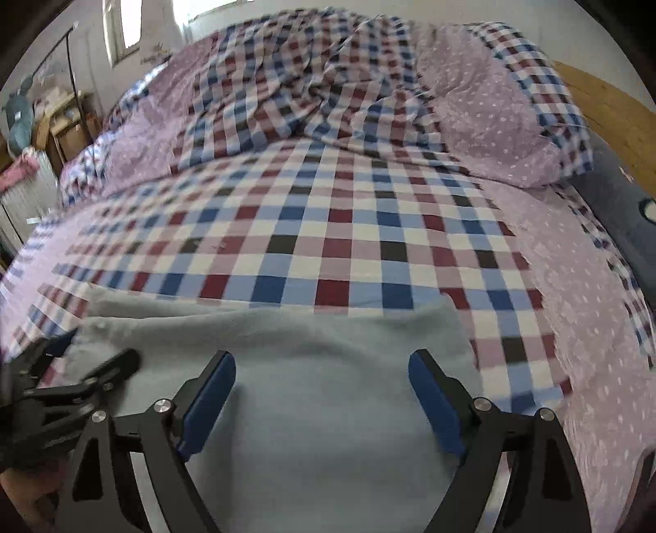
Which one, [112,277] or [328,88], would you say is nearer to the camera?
[112,277]

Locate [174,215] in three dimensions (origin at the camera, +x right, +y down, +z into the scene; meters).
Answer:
(-0.191, -0.089, 0.276)

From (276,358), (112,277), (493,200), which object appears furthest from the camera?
(493,200)

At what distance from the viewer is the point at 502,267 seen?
20.1 centimetres

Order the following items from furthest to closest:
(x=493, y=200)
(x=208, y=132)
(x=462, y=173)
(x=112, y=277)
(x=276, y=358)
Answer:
(x=208, y=132), (x=462, y=173), (x=493, y=200), (x=112, y=277), (x=276, y=358)

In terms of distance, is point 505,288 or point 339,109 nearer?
point 505,288

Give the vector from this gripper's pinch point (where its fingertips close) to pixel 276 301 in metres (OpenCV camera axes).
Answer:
(-0.036, -0.024, 0.056)

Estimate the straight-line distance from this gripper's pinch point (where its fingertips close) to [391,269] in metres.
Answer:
0.104

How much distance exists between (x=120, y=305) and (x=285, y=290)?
0.456 feet

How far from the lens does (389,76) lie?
1.341ft

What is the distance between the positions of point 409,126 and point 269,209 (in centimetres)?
30.7

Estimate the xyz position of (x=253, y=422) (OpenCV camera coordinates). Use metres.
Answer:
(-0.031, 0.061, 0.097)

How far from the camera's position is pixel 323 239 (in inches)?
8.92

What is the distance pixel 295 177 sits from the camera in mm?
307

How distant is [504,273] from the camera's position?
0.647ft

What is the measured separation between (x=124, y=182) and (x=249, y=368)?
530 millimetres

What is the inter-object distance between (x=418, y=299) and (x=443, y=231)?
0.096 m

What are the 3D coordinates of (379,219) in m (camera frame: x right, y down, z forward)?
(0.057, -0.066, 0.247)

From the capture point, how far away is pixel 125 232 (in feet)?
0.909

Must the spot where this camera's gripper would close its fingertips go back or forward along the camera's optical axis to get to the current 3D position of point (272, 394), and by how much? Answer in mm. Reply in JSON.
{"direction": "back", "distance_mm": 24}

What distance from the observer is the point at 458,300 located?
18.3cm

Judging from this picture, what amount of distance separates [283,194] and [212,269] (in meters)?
0.127

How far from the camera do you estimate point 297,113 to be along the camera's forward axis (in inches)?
15.69

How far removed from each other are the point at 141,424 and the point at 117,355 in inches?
4.19

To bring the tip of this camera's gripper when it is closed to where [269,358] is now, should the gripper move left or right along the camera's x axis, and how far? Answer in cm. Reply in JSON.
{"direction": "left", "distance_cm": 2.7}

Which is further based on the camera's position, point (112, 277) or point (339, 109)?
point (339, 109)

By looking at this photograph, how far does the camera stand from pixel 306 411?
98mm
